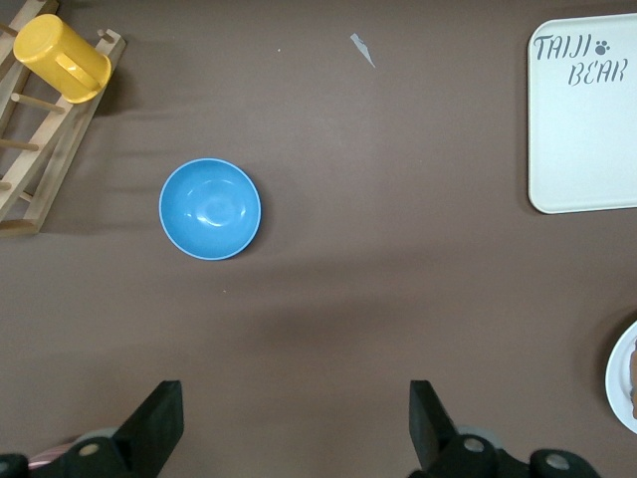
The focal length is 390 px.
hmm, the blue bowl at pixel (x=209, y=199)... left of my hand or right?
left
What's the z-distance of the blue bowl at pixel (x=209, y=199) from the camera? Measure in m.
0.544
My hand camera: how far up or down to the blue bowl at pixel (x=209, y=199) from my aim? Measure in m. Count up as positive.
+0.090
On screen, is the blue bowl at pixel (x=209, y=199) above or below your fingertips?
above
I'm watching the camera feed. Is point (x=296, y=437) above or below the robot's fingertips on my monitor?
below
